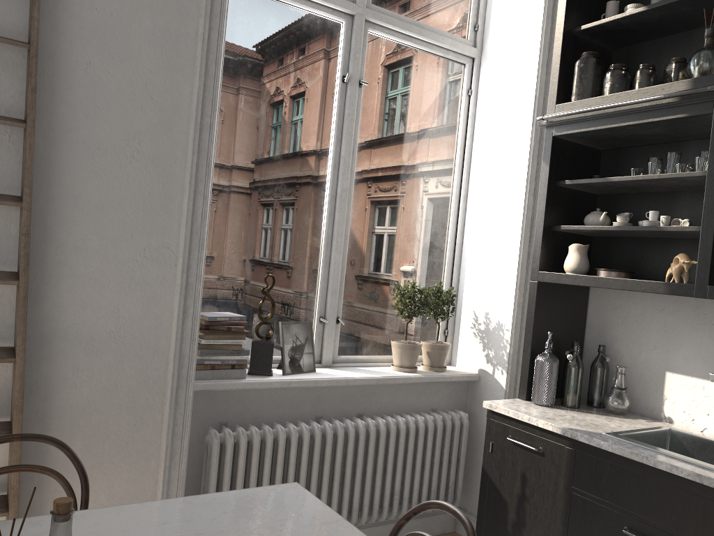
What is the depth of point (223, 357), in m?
2.88
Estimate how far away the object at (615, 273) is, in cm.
284.7
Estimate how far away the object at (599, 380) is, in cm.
301.5
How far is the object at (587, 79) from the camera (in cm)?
291.5
